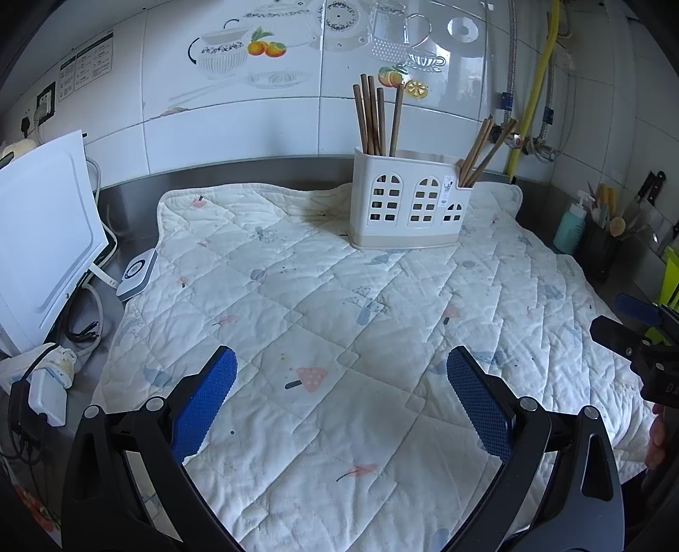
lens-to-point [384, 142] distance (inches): 11.7
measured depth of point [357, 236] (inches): 15.3
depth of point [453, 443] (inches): 6.5
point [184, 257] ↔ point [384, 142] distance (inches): 13.1
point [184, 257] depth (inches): 13.9
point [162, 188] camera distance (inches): 15.2
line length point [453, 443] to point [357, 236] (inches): 11.9
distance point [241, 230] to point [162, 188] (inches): 7.3
